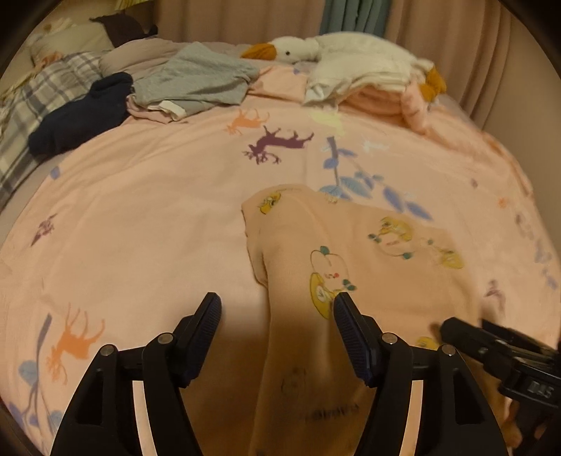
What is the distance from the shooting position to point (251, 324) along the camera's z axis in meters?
0.14

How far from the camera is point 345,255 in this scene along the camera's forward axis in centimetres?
14.9

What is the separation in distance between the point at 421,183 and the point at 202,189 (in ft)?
1.01

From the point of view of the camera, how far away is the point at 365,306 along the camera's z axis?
0.424 ft

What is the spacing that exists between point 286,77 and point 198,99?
0.22 metres

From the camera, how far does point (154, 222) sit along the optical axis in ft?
0.59

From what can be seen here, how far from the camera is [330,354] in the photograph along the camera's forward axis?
9.7 centimetres

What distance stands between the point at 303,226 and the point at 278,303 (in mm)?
56

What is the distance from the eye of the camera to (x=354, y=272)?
143mm

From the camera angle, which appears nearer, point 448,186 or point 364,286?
point 364,286

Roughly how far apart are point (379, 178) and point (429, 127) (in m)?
0.34

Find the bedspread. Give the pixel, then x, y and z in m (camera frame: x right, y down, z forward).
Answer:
(140, 210), at (-0.140, -0.030, 0.185)

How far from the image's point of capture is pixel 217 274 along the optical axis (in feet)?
0.51

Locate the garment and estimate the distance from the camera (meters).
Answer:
[350, 253], 0.151 meters

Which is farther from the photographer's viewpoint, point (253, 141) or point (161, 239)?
point (253, 141)

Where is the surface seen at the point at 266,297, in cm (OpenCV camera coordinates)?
(-1.0, 4.1, 15.0)

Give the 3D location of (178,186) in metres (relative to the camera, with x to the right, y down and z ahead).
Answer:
(-0.109, -0.059, 0.210)

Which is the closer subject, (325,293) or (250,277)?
(325,293)

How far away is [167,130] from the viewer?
0.29 metres
